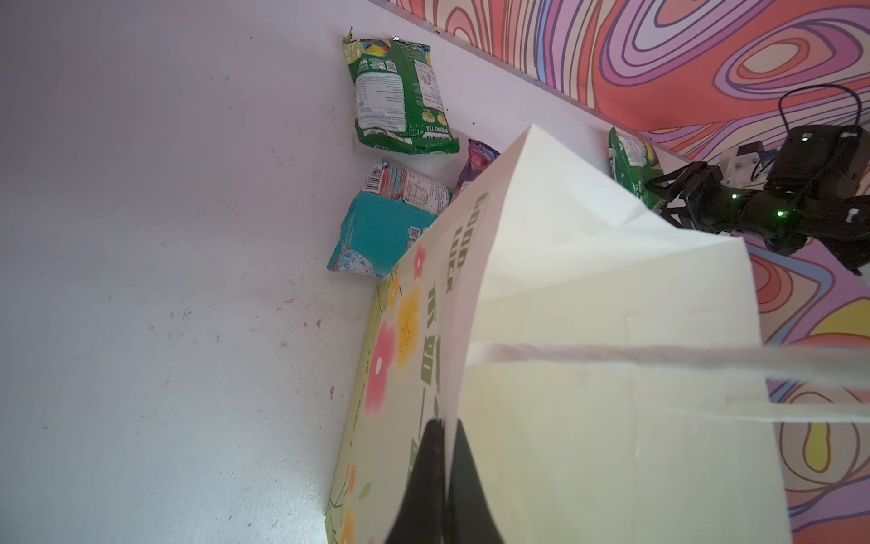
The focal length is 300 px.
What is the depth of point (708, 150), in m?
0.66
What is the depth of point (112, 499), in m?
0.23
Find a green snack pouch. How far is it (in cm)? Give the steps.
Position in the image: (400, 123)
Edge pixels: (391, 38), (410, 153)
Apparent size = √((410 - 391)² + (153 - 38)²) = 117 px
Actual size ≈ 13.8 cm
Depth = focal length · actual size / apparent size = 300 · 13.8 / 117 = 35.4 cm
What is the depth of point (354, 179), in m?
0.35
